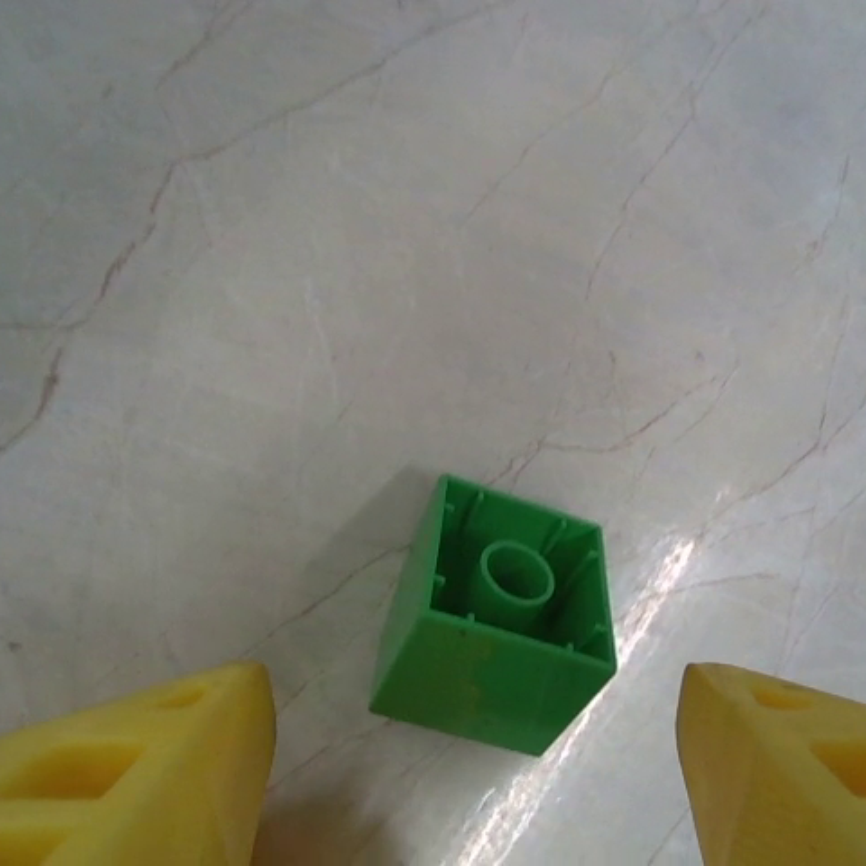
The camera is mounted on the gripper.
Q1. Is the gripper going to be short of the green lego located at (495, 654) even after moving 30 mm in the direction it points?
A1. nope

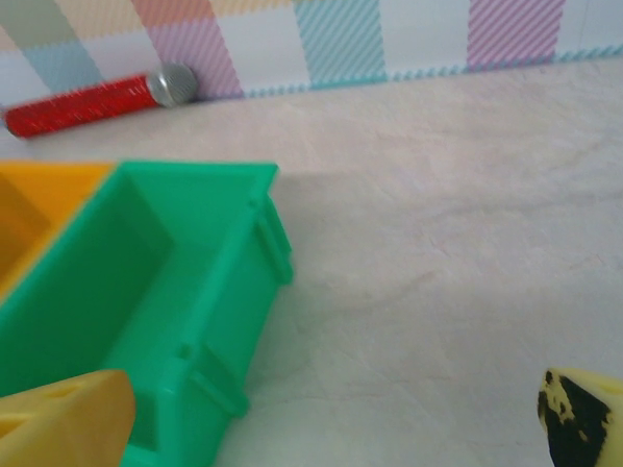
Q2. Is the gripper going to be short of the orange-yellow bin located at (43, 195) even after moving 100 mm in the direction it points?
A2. yep

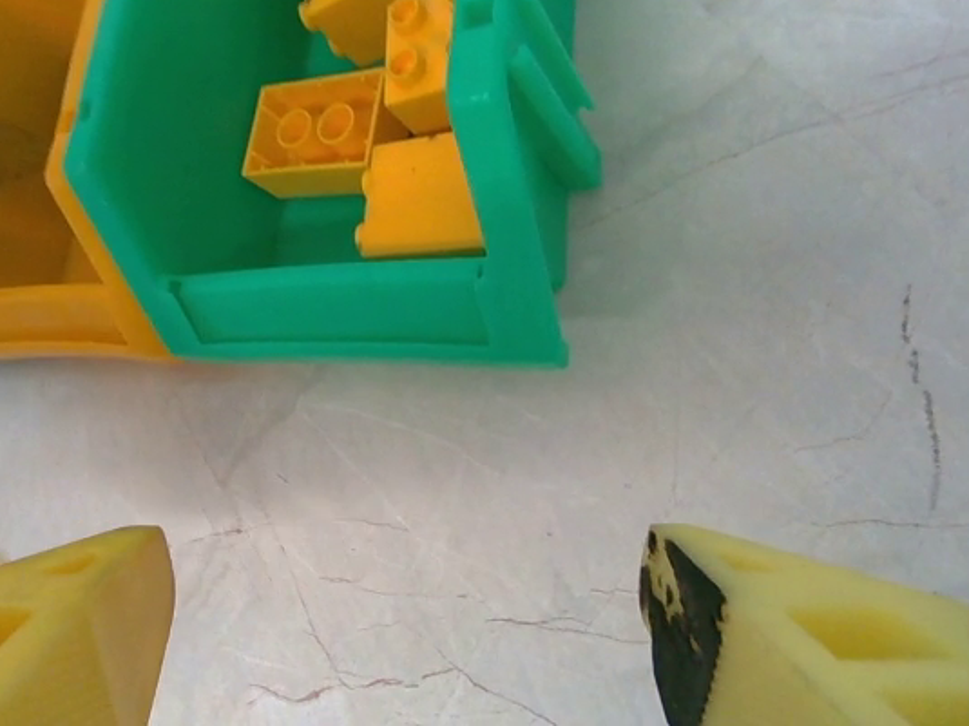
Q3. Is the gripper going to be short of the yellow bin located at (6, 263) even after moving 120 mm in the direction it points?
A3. yep

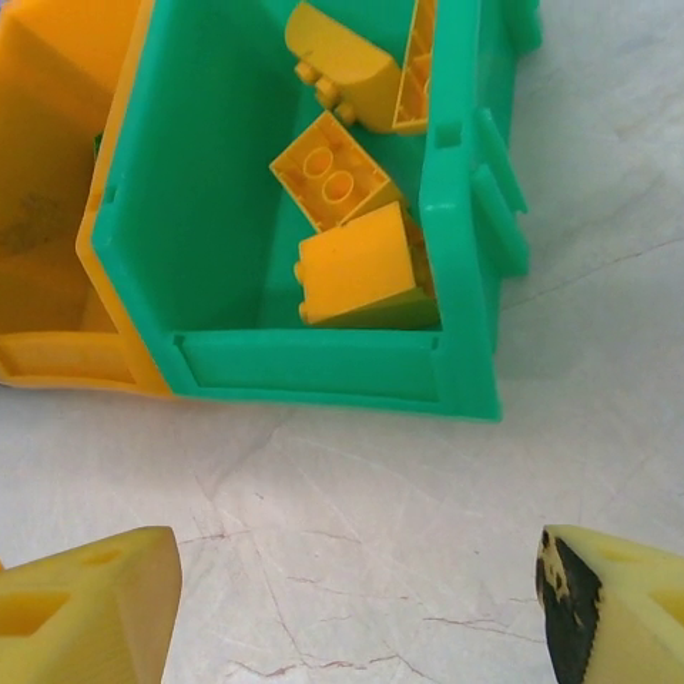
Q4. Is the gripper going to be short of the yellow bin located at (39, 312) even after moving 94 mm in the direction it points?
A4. yep

